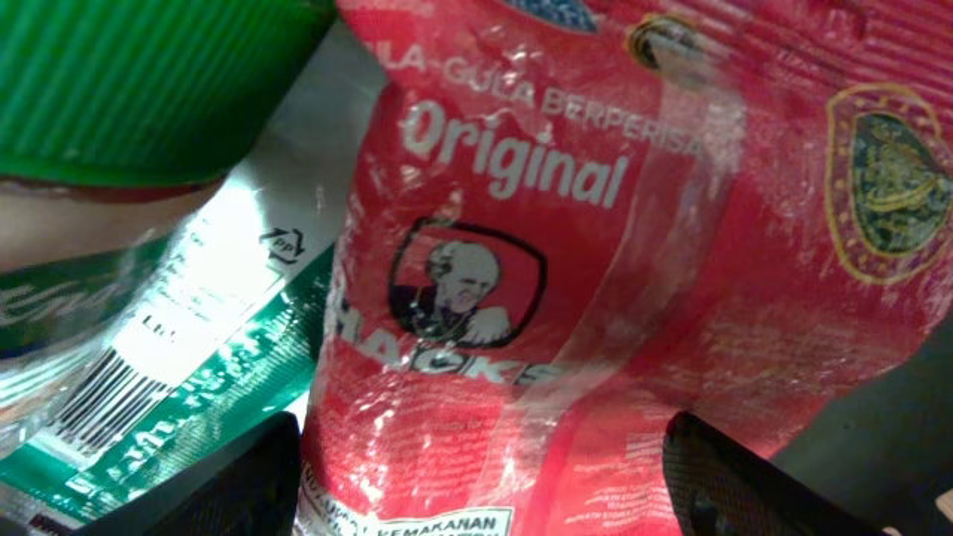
The lateral move that lines the hand up with the red snack packet is 2.3 centimetres to the right.
The z-distance from the camera to the red snack packet is 6.5 centimetres.
To aim directly at the red snack packet, the end effector must shift, in its own camera frame, up.
